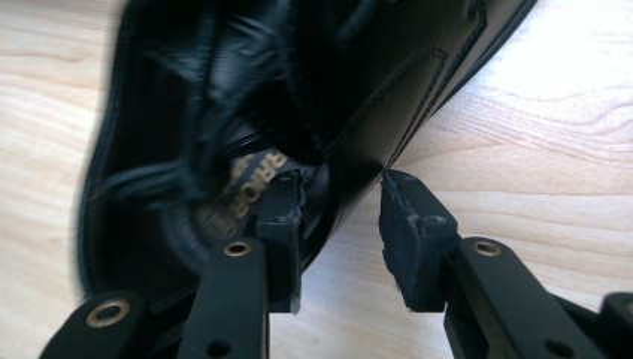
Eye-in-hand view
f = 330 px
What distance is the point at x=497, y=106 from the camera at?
Its depth is about 5.7 in.
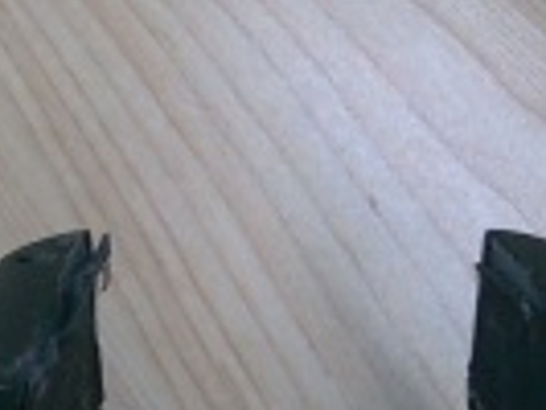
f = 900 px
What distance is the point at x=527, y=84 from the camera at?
Its depth is about 6.5 in.
